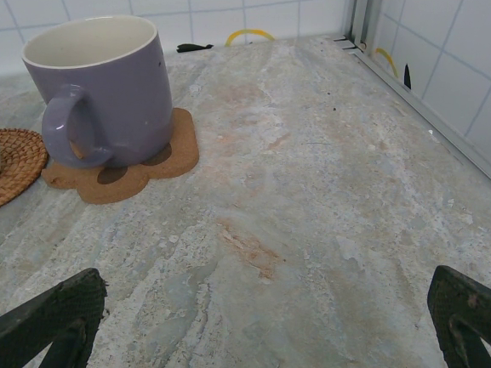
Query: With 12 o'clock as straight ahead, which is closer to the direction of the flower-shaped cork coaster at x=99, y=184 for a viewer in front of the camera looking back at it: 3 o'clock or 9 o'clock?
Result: 3 o'clock
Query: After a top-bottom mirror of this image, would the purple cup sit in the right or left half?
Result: left
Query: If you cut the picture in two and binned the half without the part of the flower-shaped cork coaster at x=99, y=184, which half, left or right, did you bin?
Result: right
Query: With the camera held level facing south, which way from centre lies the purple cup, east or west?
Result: east
